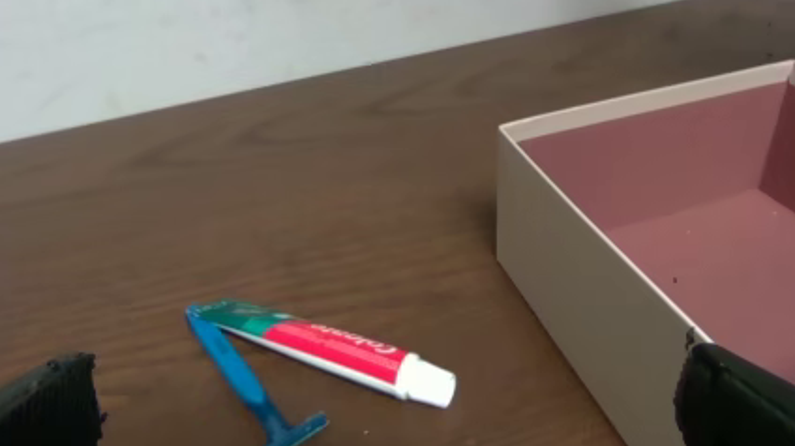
what's the forward distance to the tube at (364,360) from the fingertips along the gripper's axis
A rough figure will do.
=> 15 centimetres.
